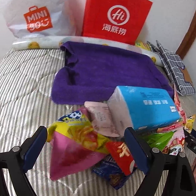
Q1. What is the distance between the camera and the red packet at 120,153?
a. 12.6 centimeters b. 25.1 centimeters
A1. a.

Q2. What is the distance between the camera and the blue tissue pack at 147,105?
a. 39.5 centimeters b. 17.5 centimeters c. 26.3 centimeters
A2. b.

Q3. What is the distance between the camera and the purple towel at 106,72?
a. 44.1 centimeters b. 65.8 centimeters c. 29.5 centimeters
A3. c.

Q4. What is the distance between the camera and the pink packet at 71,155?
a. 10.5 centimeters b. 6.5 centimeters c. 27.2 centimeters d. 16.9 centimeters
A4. a.

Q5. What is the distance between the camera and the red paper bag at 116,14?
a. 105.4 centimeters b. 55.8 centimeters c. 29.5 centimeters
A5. c.

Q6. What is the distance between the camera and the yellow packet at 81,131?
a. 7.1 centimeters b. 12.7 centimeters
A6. b.

